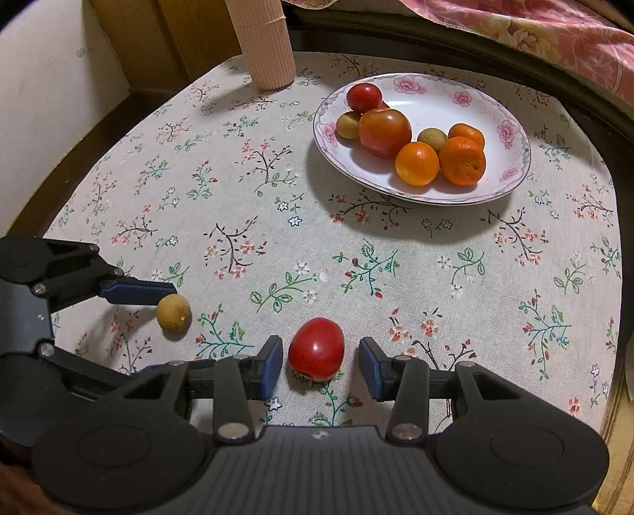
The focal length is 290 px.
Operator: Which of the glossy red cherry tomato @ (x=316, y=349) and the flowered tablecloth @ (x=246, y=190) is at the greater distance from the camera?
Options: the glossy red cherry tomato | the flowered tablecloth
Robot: the flowered tablecloth
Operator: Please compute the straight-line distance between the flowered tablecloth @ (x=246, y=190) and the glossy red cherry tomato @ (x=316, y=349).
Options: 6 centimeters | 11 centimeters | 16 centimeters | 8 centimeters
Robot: 16 centimeters
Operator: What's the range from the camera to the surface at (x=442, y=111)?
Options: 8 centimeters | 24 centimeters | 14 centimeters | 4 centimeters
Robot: 24 centimeters
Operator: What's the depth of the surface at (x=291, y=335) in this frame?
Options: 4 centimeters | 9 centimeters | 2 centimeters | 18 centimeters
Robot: 18 centimeters
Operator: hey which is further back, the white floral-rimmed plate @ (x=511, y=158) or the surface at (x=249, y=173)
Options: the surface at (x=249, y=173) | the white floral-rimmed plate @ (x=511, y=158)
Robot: the surface at (x=249, y=173)
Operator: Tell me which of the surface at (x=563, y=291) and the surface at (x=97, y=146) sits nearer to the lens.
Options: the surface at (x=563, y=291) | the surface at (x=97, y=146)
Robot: the surface at (x=563, y=291)
